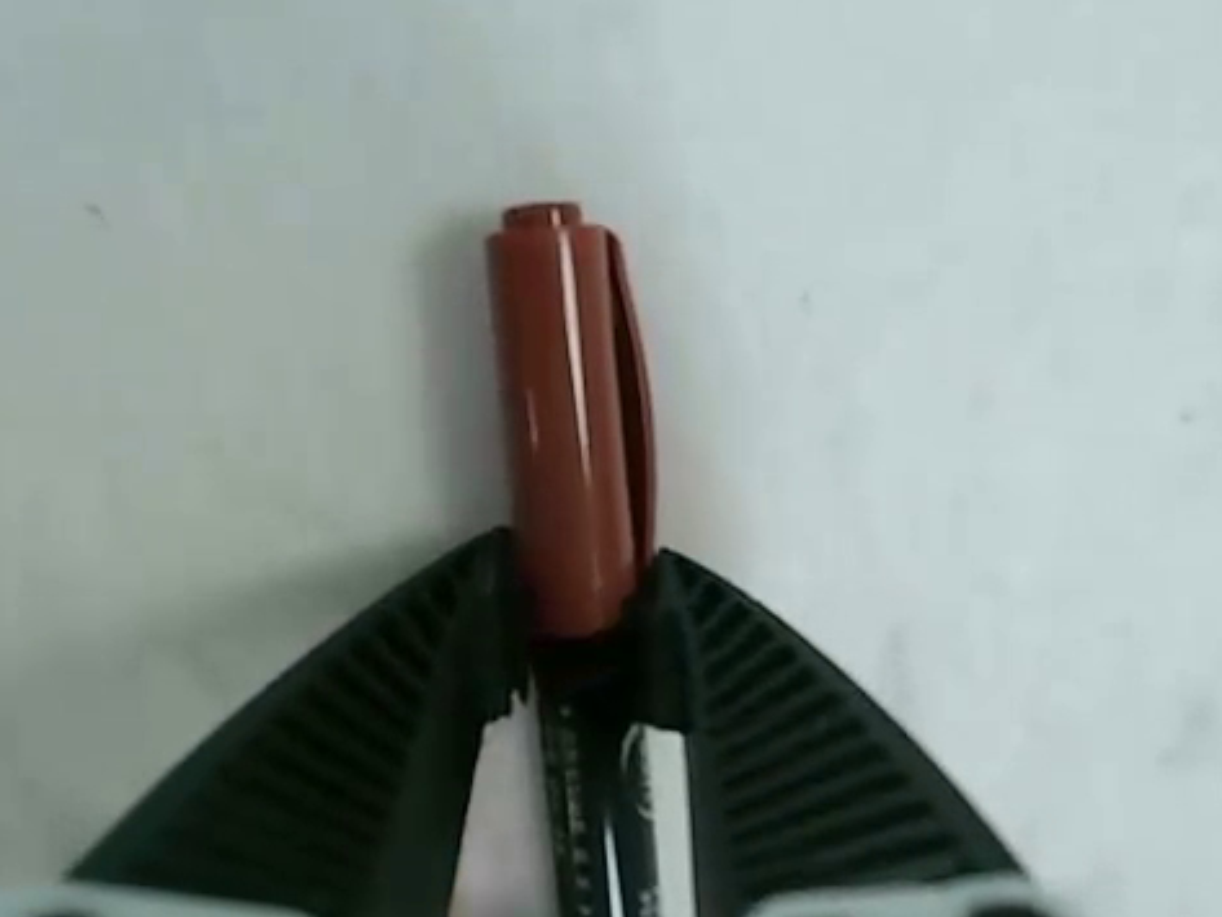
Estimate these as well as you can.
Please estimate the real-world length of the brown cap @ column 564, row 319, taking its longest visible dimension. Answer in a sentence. The estimated length of the brown cap @ column 564, row 319 is 47 millimetres.
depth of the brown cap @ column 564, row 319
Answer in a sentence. The brown cap @ column 564, row 319 lies at roughly 125 millimetres from the camera.
